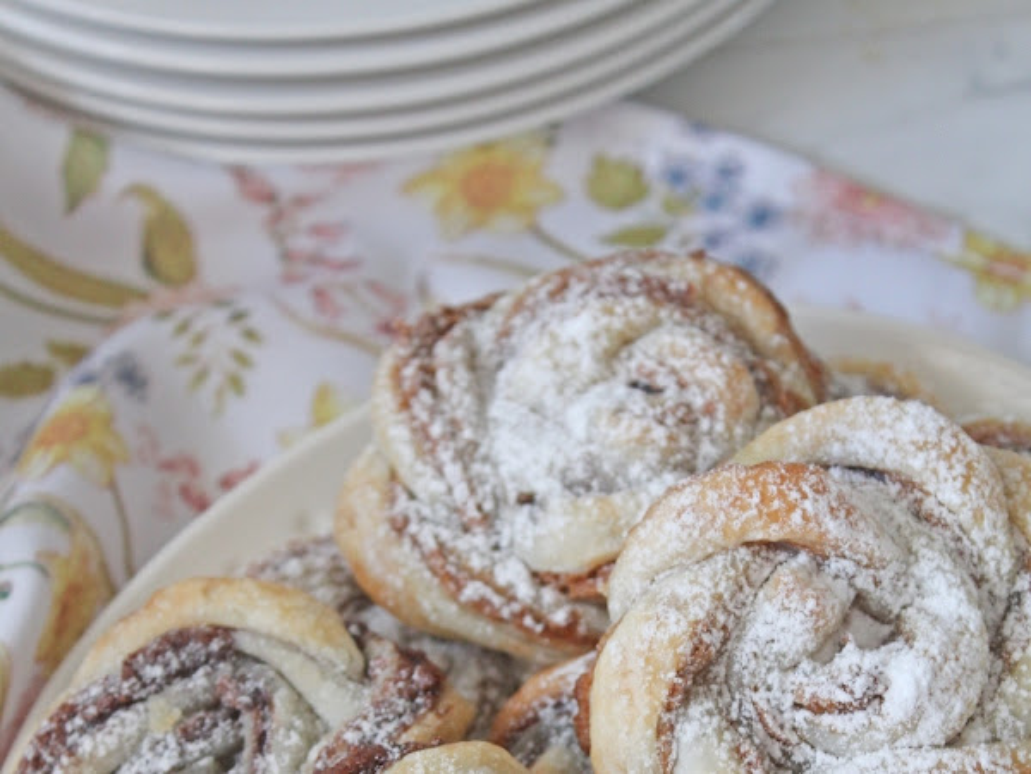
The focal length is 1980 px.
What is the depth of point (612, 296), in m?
0.368
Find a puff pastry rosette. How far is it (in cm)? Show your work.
Location: (557, 439)
Edge pixels: (361, 583), (760, 288)
Apparent size = sqrt((760 - 361)^2 + (583 - 288)^2) = 496 px
True size ≈ 9.0 cm
Depth = focal length * true size / apparent size = 1980 * 9.0 / 496 = 35.9 cm
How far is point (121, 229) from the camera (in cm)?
47.3
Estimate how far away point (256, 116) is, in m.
0.445
